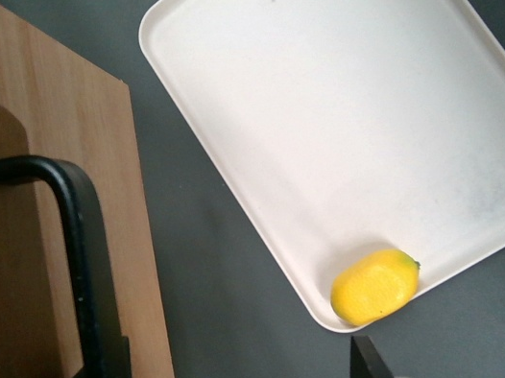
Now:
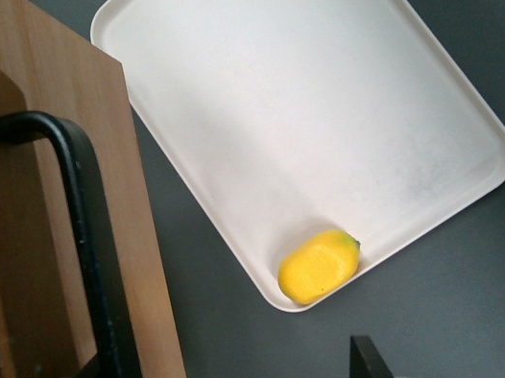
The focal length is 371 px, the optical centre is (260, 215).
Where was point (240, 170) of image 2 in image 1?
[291, 182]
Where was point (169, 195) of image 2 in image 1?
[213, 204]
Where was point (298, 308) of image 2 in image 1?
[347, 328]
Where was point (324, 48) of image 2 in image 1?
[387, 60]
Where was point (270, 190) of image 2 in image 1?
[322, 204]
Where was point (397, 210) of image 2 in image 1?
[457, 231]
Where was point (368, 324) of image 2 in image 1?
[419, 348]
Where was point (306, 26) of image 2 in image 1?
[368, 36]
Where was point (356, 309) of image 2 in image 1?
[408, 332]
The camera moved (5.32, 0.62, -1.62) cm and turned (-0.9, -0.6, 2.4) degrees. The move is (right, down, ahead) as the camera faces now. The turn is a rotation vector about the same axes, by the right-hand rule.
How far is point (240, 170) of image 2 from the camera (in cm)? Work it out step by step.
Match in image 1: (291, 182)
Lens distortion: small
With the camera's turn undone = (291, 182) rotated by (0.9, 0.6, -2.4) degrees = (293, 175)
Parallax in x = 293 - 240 = 53 px
Pixels from centre = 293 - 260 = 33 px
Depth = (focal length · move right - pixels from centre · move ahead) / parallax = (371 · 5.32 - 33 · (-1.62)) / 53 = (1973.72 - (-53.46)) / 53 = 2027.18 / 53 = 38.2 cm
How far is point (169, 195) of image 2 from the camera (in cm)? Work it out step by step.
Match in image 1: (213, 204)
Lens distortion: small
With the camera's turn undone = (213, 204) rotated by (0.9, 0.6, -2.4) degrees = (216, 200)
Parallax in x = 216 - 169 = 47 px
Pixels from centre = 216 - 260 = -44 px
Depth = (focal length · move right - pixels from centre · move ahead) / parallax = (371 · 5.32 - (-44) · (-1.62)) / 47 = (1973.72 - 71.28) / 47 = 1902.44 / 47 = 40.5 cm
